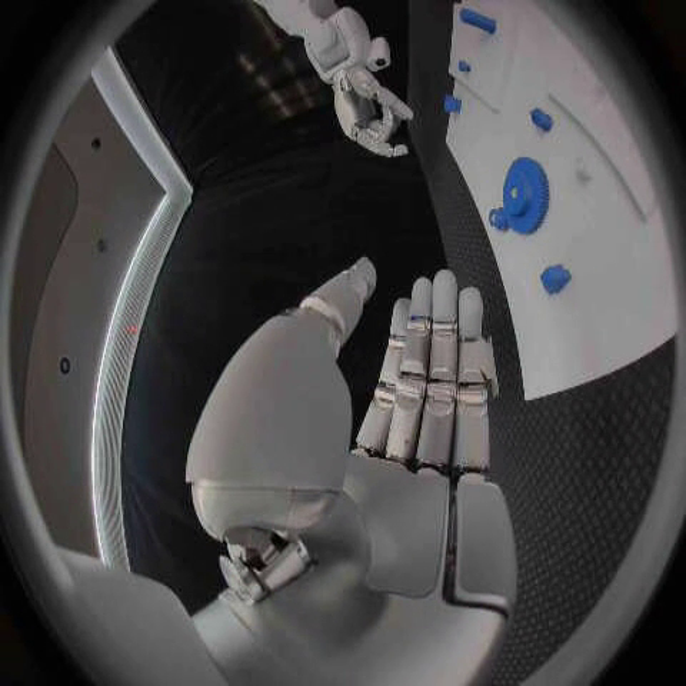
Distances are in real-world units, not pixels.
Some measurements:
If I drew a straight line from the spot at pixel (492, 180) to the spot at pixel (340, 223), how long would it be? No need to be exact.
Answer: 746 mm
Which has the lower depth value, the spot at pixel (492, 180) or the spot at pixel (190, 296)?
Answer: the spot at pixel (492, 180)
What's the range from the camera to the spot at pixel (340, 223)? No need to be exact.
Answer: 828 mm
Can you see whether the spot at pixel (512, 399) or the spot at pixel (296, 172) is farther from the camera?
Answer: the spot at pixel (296, 172)
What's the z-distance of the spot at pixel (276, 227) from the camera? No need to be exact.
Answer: 927 mm
